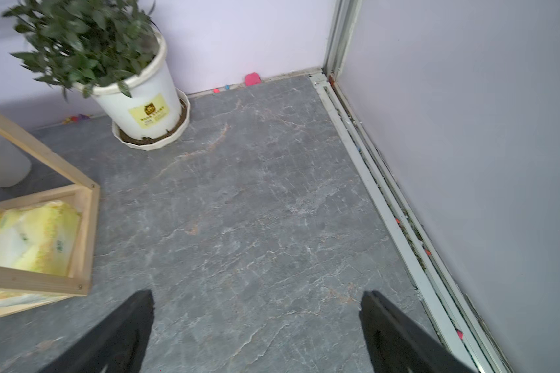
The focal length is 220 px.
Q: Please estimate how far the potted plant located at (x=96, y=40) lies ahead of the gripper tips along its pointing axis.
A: 29.4 cm
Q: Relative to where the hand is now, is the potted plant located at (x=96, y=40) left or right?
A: left
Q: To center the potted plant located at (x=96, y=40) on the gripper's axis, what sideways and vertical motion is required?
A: left by 22.5 cm and up by 11.2 cm
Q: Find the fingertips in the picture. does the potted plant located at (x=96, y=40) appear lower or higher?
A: higher
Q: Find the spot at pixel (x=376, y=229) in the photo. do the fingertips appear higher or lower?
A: lower
